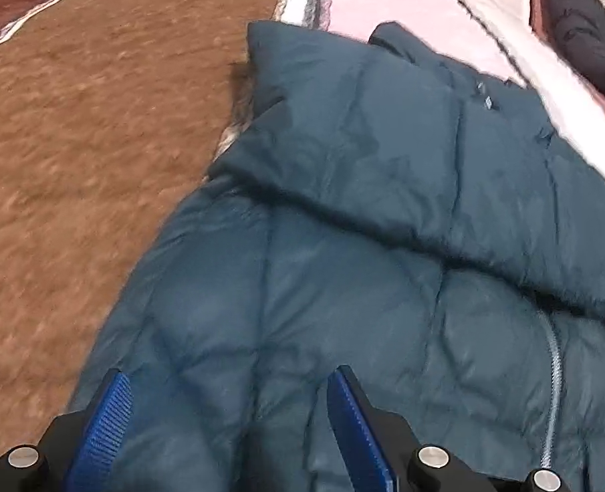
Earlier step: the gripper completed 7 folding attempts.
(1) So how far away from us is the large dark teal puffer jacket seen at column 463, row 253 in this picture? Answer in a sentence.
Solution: From the viewpoint of this photo, the large dark teal puffer jacket seen at column 463, row 253 is 10.1 inches away.
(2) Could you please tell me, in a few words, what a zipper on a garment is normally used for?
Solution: Fastening and unfastening it.
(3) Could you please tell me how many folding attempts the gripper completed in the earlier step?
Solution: The gripper completed 7 folding attempts.
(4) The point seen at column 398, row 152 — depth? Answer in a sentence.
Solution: The camera's distance to the point seen at column 398, row 152 comes out to 10.3 inches.
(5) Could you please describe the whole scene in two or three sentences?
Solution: A dark teal quilted puffer garment lies partly folded over on a fuzzy brown surface, with pink and white striped fabric behind it. Two black gripper fingers with blue ridged pads reach in from the bottom edge. Part of a dark, puffy item is also visible in the top right corner.
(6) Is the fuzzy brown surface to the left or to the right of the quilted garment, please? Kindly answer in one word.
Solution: Left
